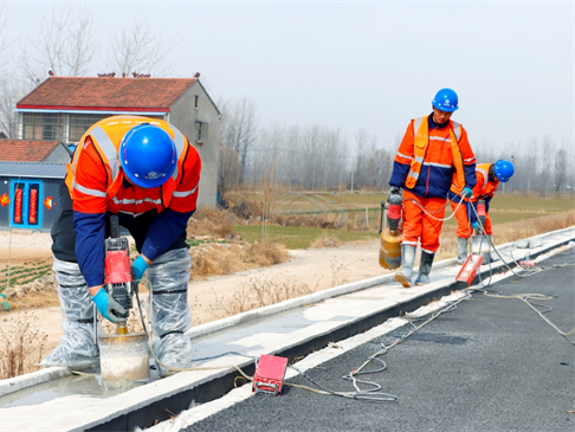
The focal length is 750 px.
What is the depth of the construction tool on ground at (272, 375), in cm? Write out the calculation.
Edge pixels: (273, 355), (265, 394)
Real span ≈ 27.0 cm
Apparent span = √((273 - 265)² + (394 - 355)²) = 40 px
Distance = focal length · real span / apparent span = 750 · 27.0 / 40 = 506.2 cm
